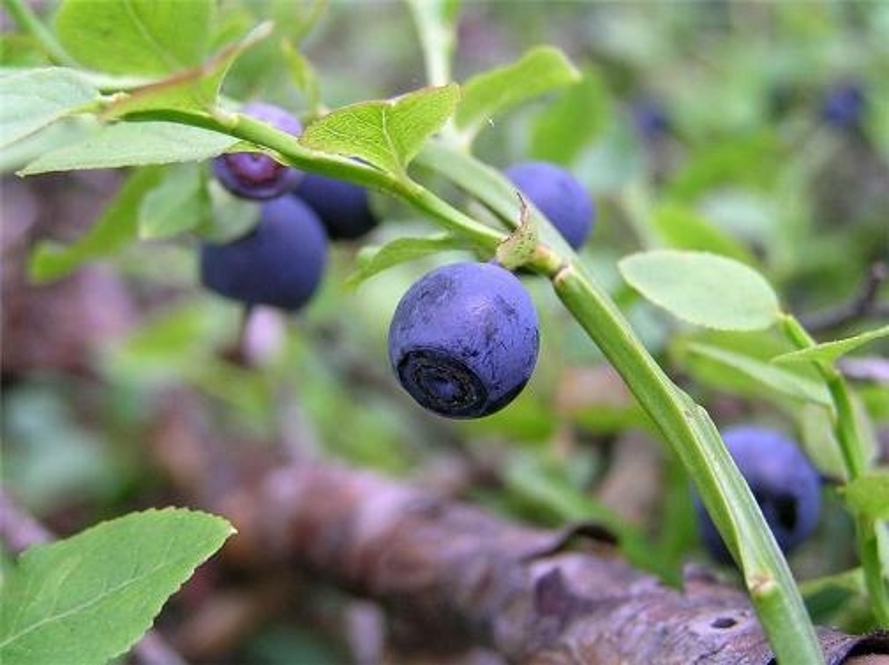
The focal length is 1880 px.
distance from the blurred blueberry @ (769,487) to the blueberry @ (464,339)	34 mm.
the green stem @ (616,350) distance from lens	95 mm.
the green leaf @ (134,147) range from camera	94 mm.
